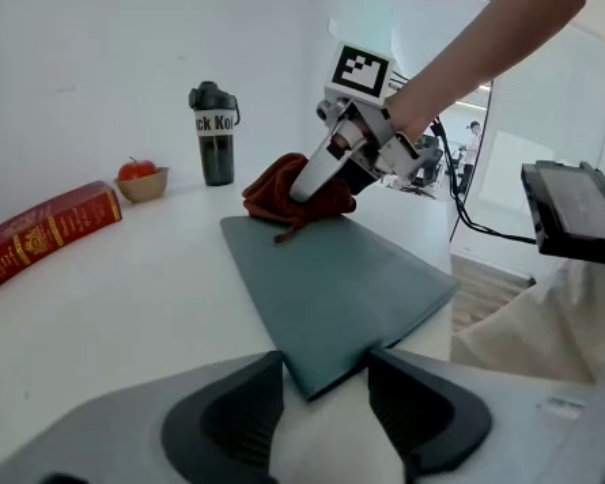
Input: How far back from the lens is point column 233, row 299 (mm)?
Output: 149mm
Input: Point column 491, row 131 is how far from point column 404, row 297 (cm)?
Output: 268.5cm
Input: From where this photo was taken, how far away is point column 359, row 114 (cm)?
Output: 19.4cm
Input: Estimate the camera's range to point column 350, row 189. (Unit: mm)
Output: 282mm
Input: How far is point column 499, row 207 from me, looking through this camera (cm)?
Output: 168.9cm
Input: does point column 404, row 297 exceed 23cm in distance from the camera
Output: No
